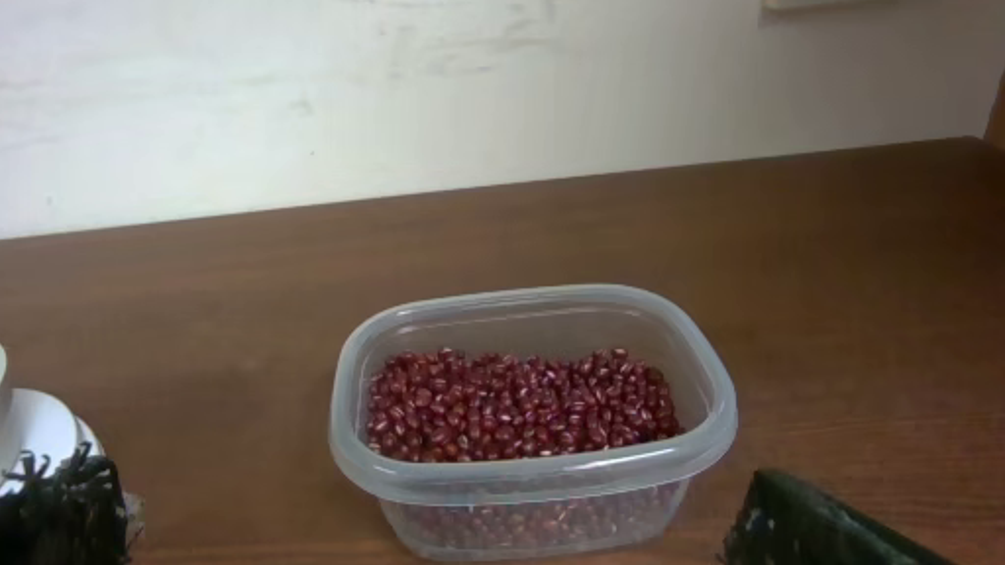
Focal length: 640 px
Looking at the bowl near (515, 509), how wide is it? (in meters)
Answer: I'd put it at 0.155 m.
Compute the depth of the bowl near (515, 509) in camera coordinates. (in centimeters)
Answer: Around 24.1 cm.
